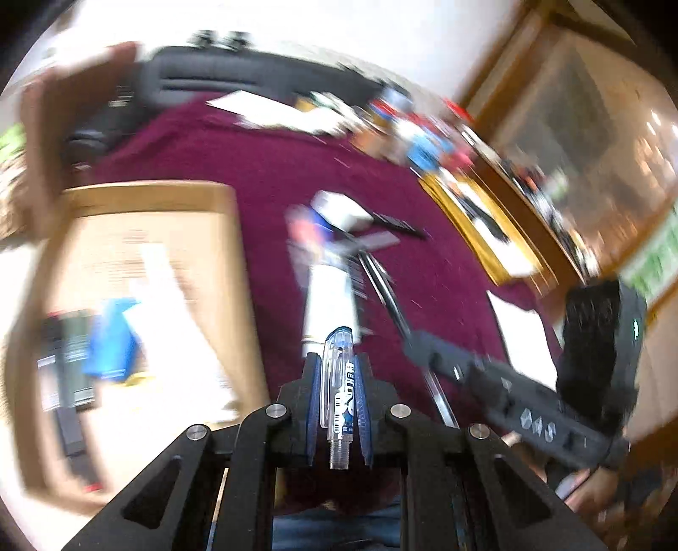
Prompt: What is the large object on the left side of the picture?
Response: An open cardboard box

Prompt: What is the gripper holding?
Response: A clear pen with blue details

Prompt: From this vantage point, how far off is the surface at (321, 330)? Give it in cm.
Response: 22.9

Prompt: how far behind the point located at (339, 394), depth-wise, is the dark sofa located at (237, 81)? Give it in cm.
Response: 92.7

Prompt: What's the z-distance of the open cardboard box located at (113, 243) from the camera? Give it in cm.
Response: 19.4

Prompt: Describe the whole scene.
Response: A black gripper is at work over a surface covered with a dark maroon cloth, with various small items scattered across it. There is an open cardboard container on the left, black padded furniture at the back, and a wood-framed glass panel on the right. Another black mechanical arm reaches in from the right, and much of the picture is blurry.

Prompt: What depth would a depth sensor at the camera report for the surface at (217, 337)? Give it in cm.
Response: 19.8

